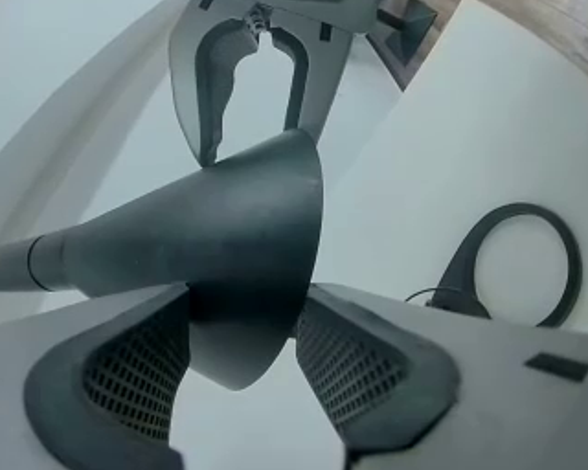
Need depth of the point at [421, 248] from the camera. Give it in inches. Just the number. 16.2
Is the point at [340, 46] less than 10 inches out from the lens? yep
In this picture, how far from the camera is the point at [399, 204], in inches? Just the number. 18.5
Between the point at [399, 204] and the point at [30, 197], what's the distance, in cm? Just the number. 78.3
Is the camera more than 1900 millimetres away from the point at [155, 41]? nope
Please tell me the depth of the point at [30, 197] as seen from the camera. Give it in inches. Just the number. 18.6
